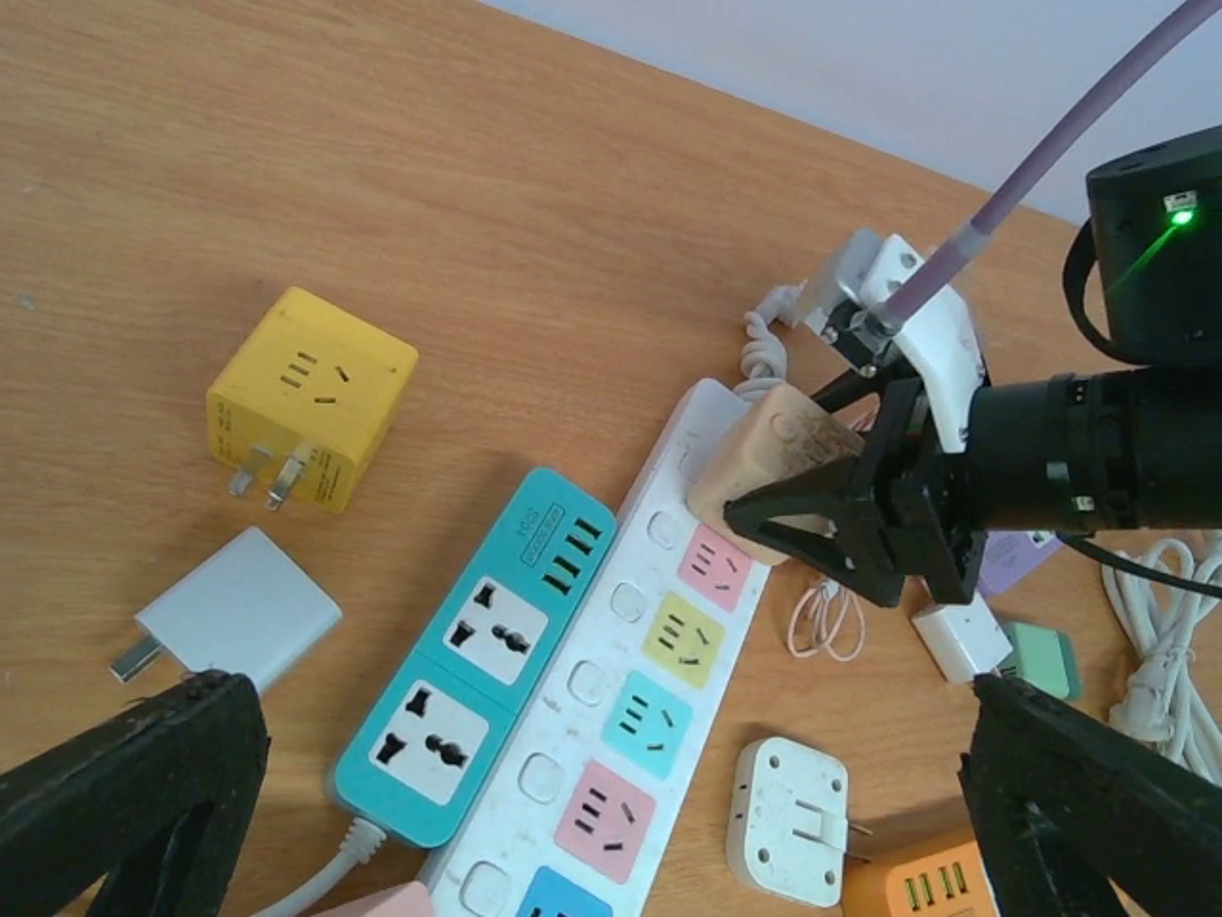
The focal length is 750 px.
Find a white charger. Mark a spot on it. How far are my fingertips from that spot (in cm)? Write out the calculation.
Where the fingertips would meet: at (610, 717), depth ≈ 9.5 cm
White charger: at (249, 612), depth ≈ 26.8 cm
Forward = object depth - fingertip depth = 26.8 - 9.5 = 17.3 cm
Right of the fingertips ≈ -12.9 cm
Down from the fingertips ≈ 2.4 cm
Total distance = √(forward² + right² + down²) = √(17.3² + (-12.9)² + 2.4²) = 21.7 cm
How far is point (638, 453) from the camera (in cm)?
40.8
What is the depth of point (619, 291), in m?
0.454
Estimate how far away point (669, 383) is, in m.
0.439
